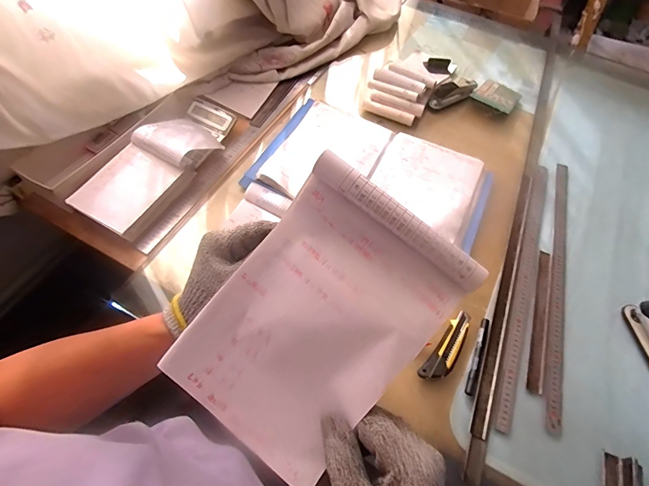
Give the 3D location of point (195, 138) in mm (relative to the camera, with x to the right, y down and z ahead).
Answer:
(-270, -218, 781)

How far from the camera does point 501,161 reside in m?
0.891

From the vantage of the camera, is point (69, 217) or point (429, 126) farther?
point (429, 126)

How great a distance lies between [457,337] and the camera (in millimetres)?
646

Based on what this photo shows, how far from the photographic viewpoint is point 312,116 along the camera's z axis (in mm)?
885

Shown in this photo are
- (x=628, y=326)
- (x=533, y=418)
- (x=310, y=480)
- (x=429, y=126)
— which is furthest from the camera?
(x=429, y=126)

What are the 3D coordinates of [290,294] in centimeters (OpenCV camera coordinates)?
(-2.4, 3.7, 26.8)

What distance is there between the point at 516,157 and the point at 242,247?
818mm

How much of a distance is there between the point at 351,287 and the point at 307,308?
3.5cm

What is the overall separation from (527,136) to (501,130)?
62 millimetres

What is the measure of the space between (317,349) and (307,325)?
0.018 m

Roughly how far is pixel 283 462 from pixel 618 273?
771 mm

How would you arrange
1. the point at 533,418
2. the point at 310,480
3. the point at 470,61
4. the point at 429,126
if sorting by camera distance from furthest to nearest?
the point at 470,61
the point at 429,126
the point at 533,418
the point at 310,480

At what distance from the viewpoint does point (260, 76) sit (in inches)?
37.46

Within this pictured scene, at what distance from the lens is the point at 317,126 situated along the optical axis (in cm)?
87.2

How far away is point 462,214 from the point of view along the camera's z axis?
781 mm

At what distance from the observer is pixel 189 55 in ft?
2.691

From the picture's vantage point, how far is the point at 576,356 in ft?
2.178

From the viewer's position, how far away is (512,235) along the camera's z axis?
768 millimetres

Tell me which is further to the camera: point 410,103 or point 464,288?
point 410,103

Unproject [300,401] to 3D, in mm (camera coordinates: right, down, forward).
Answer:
(-17, 110, 259)

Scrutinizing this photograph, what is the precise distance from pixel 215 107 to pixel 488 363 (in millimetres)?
788
